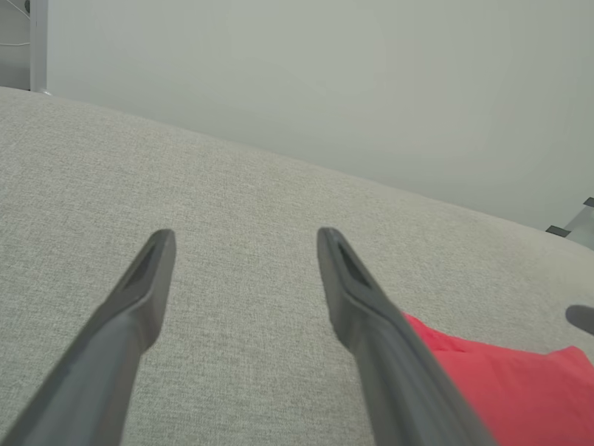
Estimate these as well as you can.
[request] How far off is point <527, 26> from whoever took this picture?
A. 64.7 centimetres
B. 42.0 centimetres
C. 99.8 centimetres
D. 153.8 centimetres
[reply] A.
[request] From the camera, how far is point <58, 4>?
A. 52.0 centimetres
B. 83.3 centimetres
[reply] A.
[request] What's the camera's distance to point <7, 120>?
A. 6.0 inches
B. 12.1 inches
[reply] B.
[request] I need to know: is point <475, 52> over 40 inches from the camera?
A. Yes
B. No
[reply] B.
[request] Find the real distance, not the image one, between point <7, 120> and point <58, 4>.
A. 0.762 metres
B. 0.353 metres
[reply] B.
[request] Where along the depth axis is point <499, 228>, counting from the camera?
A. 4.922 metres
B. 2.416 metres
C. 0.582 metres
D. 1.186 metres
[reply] C.
